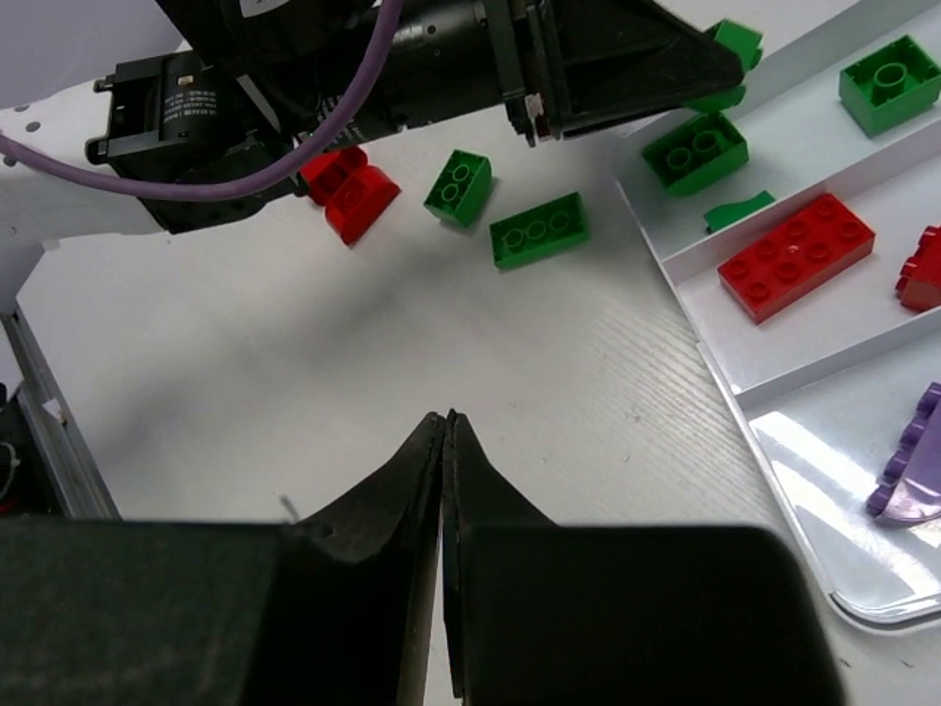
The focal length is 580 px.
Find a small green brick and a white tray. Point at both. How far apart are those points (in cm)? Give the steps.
Small green brick: at (459, 194), depth ≈ 40.5 cm
White tray: at (821, 383), depth ≈ 27.7 cm
Offset across the image ≈ 21.9 cm
Depth offset = 40.5 − 27.7 = 12.8 cm
Straight-line distance = √(offset across the image² + depth offset²) = √(21.9² + 12.8²) = 25.4 cm
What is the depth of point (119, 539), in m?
0.033
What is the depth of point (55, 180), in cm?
27.0
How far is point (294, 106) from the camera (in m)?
0.265
